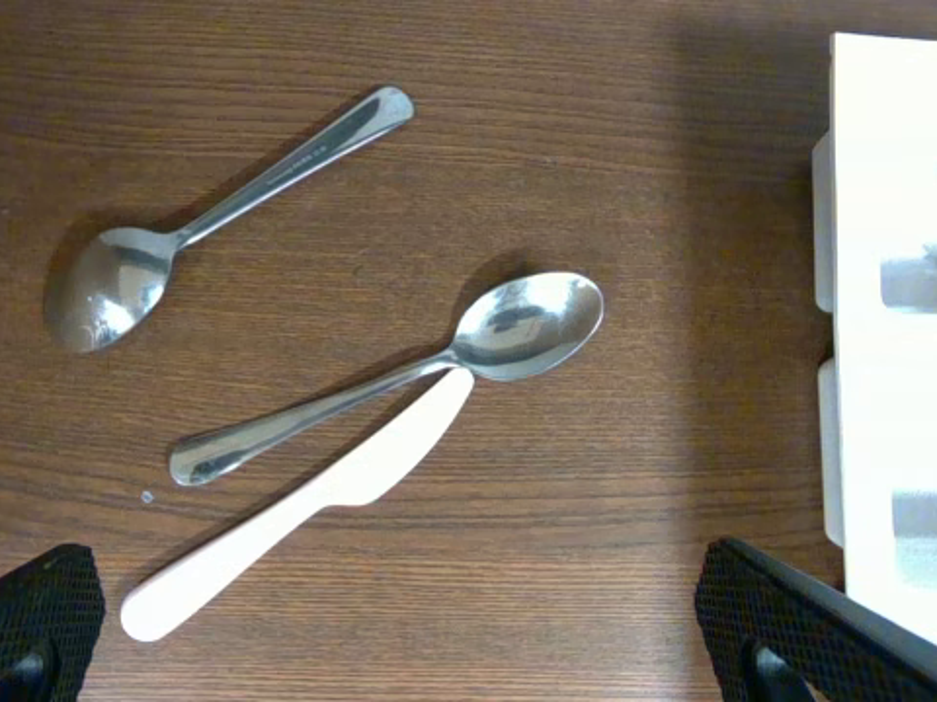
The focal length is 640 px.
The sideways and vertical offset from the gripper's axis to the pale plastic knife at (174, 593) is 9.5cm left and 13.4cm down.
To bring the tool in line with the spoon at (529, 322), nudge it right.
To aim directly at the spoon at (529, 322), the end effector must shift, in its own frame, down.
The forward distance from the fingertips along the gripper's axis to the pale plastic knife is 12.1cm.
